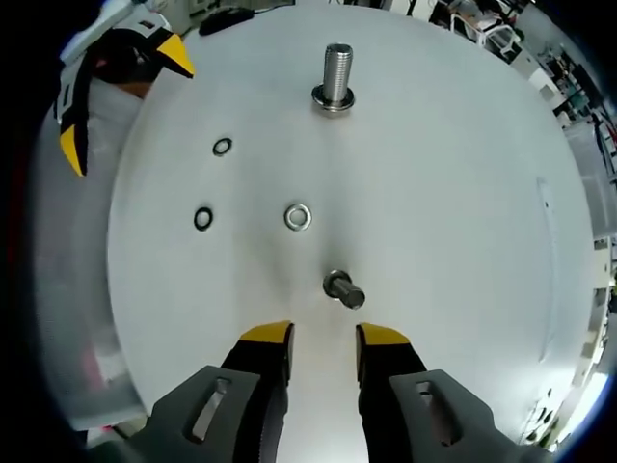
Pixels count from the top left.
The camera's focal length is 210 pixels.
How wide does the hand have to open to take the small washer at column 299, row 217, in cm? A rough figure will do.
2 cm
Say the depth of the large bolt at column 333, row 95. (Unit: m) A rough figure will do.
0.13 m
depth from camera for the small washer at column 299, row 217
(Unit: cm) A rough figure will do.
14 cm
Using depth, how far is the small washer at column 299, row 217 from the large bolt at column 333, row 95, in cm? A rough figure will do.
10 cm
